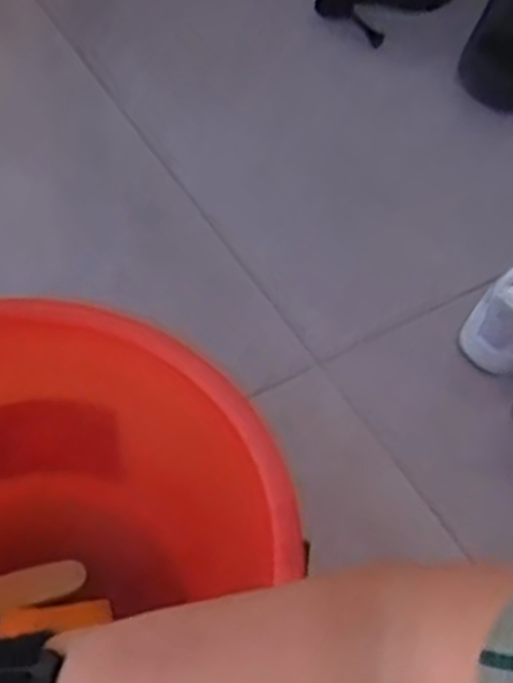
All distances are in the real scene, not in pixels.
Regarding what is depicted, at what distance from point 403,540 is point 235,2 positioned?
26.92 inches

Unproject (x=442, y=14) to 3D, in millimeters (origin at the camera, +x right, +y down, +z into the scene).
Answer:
(228, -405, 1304)

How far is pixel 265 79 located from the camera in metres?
1.197

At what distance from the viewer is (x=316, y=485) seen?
98.7 cm

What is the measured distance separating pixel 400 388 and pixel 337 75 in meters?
0.439

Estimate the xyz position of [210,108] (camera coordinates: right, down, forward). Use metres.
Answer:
(-0.058, -0.276, 1.199)

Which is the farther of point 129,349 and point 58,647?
point 129,349

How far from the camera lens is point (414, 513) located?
36.81 inches

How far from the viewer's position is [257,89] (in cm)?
119.7

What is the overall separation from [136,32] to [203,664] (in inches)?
41.92

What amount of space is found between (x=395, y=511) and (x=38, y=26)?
0.713 m

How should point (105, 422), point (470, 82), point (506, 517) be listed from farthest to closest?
point (470, 82), point (506, 517), point (105, 422)

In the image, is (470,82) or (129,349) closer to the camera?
(129,349)

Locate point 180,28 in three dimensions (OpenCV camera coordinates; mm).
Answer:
(-94, -371, 1207)

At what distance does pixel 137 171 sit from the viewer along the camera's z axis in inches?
42.79

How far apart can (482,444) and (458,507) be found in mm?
77

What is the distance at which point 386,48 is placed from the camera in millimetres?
1242

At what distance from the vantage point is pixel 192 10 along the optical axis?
4.051 ft

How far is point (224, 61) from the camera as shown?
47.23 inches

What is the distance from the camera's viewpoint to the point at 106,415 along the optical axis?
26.66 inches

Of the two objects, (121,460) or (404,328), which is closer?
(121,460)

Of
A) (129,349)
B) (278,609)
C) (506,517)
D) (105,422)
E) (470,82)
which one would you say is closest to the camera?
(278,609)

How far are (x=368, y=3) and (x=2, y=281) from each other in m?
0.580
